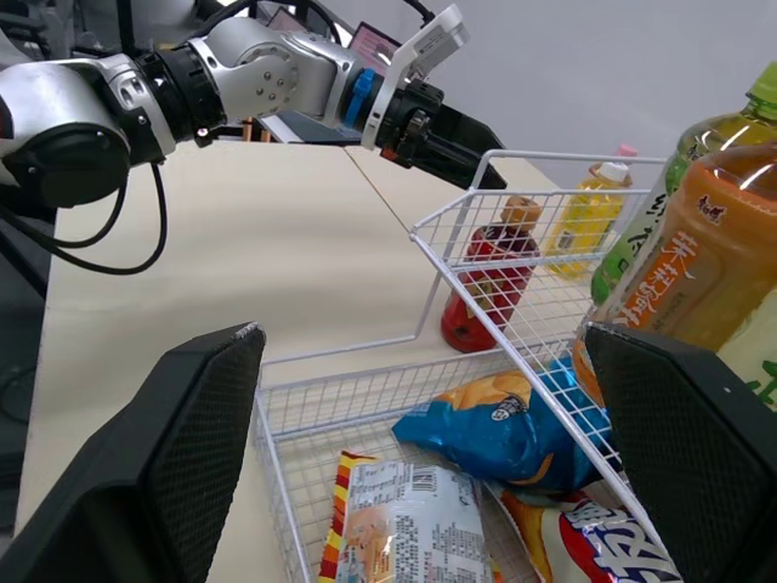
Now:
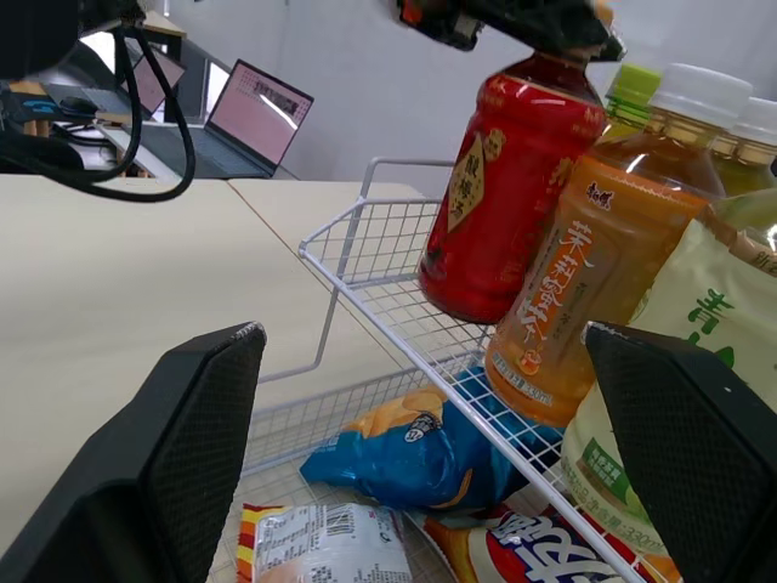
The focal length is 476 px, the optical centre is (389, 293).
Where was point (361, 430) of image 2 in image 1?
[451, 402]
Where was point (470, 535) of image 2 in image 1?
[544, 513]
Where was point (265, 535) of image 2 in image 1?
[358, 479]
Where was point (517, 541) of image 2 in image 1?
[590, 527]
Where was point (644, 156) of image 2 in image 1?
[768, 167]
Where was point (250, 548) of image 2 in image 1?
[345, 488]
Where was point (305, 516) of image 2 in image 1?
[393, 470]
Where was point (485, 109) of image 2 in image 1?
moved
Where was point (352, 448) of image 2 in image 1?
[442, 417]
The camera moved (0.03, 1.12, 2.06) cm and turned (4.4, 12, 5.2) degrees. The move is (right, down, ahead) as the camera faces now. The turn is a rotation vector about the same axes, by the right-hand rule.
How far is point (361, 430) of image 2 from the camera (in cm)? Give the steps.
In image 1: (451, 402)
Lens distortion: small
With the camera's turn undone = (451, 402) rotated by (-4.4, -12, -5.2) degrees = (363, 439)
Disparity in y = 439 - 430 = 9 px, too small to triangulate
Estimated depth ~ 30.5 cm
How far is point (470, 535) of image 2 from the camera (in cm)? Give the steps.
In image 1: (544, 513)
Lens distortion: small
With the camera's turn undone = (544, 513) rotated by (-4.4, -12, -5.2) degrees = (463, 536)
Disparity in x = 463 - 470 = -7 px, too small to triangulate
Estimated depth ~ 26.3 cm
